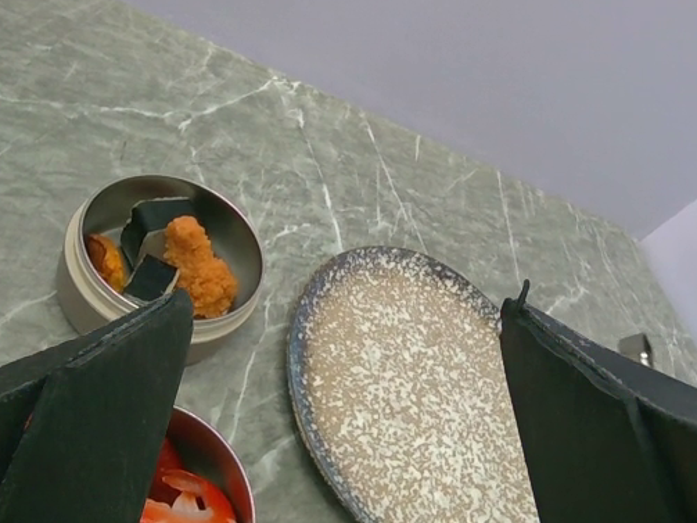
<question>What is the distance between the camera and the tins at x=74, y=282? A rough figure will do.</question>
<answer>11 inches</answer>
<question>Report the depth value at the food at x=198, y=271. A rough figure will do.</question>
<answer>13 inches</answer>
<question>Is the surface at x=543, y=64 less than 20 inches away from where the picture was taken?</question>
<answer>no</answer>
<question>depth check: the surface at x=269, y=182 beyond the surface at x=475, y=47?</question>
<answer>no</answer>
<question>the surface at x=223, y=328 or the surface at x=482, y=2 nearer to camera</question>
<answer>the surface at x=223, y=328</answer>
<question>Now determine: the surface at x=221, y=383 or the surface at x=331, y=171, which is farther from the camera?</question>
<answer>the surface at x=331, y=171</answer>
